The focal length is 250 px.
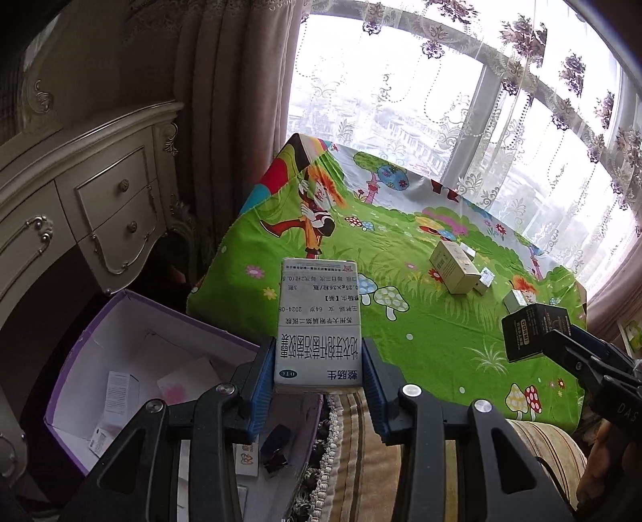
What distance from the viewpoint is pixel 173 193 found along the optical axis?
58.4cm

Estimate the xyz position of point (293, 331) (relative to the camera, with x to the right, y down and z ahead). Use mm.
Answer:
(-11, 25, 111)

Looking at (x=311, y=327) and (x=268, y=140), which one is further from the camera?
(x=268, y=140)

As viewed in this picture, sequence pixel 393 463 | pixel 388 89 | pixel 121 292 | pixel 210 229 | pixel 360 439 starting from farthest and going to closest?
pixel 210 229
pixel 388 89
pixel 121 292
pixel 360 439
pixel 393 463

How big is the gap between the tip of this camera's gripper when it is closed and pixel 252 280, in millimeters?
190

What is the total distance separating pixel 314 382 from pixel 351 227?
0.41 meters

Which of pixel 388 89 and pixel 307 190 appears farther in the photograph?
pixel 388 89

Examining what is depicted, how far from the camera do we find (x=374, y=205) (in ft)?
1.90

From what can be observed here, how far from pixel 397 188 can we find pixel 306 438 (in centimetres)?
64.6

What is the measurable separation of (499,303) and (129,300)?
0.68 metres

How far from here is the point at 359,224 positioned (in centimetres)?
49.7

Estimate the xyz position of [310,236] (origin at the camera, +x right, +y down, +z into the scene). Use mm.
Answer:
(-11, -71, 424)

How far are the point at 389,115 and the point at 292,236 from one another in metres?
0.54

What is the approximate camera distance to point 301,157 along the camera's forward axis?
1.464ft

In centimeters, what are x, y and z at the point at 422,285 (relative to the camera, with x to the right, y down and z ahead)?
(18.4, 1.4, 40.2)

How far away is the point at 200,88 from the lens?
0.42 meters

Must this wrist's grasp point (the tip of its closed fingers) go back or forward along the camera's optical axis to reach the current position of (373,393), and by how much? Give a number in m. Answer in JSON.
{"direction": "back", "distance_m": 0.045}

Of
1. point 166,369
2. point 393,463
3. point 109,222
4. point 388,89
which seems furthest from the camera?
point 388,89

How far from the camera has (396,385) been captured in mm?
82

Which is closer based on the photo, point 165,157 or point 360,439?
point 360,439

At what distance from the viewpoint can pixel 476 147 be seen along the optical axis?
58.3 cm

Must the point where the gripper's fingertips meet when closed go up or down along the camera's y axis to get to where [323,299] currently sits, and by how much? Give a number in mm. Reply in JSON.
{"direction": "up", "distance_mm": 24}

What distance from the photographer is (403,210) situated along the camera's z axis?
0.60m

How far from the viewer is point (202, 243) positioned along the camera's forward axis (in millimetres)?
747

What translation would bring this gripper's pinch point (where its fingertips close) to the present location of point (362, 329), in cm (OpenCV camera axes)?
(6.1, 3.3, 18.4)

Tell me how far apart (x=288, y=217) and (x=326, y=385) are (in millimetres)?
347

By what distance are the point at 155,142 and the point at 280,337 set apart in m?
0.61
